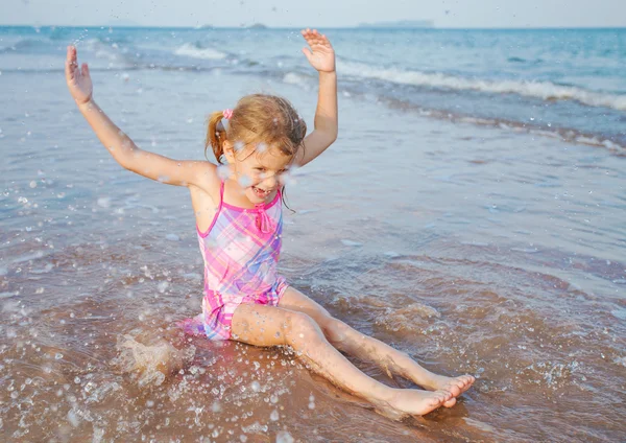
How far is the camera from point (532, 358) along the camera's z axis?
9.29 feet

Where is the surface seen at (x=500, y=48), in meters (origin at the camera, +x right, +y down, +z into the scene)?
(7.73, -7.13, 26.19)

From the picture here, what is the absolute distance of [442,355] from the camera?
2893 mm

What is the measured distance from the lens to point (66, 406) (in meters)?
2.38

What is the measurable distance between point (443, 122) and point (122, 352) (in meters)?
7.03

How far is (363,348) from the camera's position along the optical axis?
2820mm

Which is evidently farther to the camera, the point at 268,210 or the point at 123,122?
the point at 123,122

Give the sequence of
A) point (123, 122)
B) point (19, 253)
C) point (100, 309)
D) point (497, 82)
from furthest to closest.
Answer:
1. point (497, 82)
2. point (123, 122)
3. point (19, 253)
4. point (100, 309)

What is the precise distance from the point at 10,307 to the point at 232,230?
4.05 feet

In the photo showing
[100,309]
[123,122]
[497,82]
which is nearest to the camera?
[100,309]

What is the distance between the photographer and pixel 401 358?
2.70 m

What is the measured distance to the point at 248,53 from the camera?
22625 mm

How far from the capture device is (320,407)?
2.48m

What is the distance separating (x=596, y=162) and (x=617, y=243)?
8.42ft

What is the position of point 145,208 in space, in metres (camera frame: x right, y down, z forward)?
(-1.30, -0.10, 4.92)

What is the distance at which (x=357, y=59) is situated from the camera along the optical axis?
20109 mm

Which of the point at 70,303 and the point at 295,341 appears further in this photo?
the point at 70,303

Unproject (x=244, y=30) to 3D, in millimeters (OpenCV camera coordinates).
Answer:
(-5599, -15601, 51969)

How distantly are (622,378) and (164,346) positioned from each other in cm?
196

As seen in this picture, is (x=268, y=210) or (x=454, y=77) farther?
(x=454, y=77)

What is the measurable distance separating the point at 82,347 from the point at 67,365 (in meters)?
0.18

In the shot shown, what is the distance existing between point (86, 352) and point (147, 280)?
87cm

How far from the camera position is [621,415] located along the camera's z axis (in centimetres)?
243
